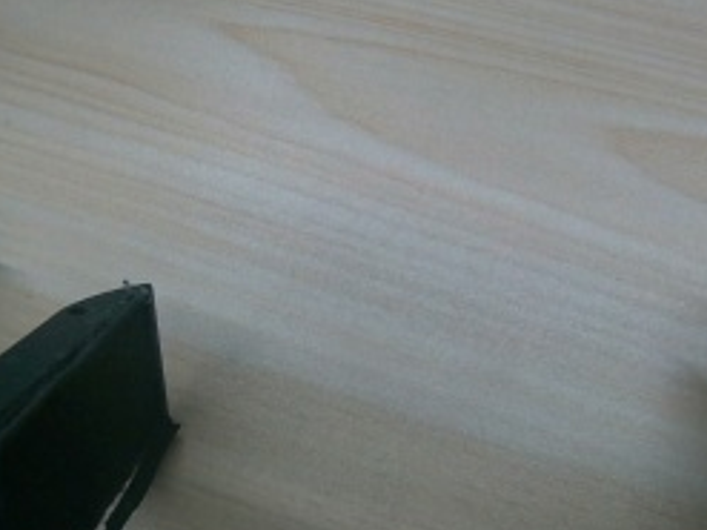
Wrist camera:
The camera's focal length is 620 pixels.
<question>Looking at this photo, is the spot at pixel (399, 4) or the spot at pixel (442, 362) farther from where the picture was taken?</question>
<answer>spot at pixel (399, 4)</answer>
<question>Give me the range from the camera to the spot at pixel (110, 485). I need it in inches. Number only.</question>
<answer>3.0</answer>
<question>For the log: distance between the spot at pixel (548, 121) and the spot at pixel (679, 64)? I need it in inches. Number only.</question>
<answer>1.3</answer>
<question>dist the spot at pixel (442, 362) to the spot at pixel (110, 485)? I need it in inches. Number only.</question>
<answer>2.0</answer>
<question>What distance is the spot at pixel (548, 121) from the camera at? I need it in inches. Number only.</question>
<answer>4.8</answer>
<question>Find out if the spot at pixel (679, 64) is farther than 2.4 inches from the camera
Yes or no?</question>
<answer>Yes</answer>
